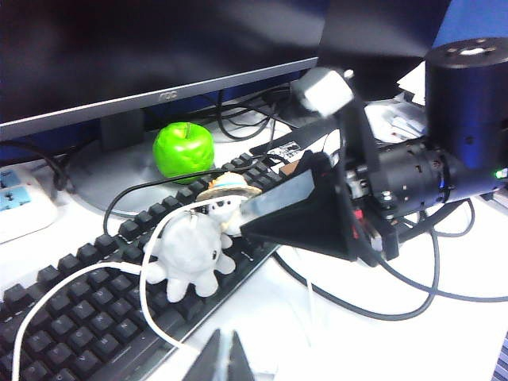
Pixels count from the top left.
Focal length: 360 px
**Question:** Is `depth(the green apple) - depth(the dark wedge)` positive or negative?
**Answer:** positive

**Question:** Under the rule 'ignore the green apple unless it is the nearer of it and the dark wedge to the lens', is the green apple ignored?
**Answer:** yes

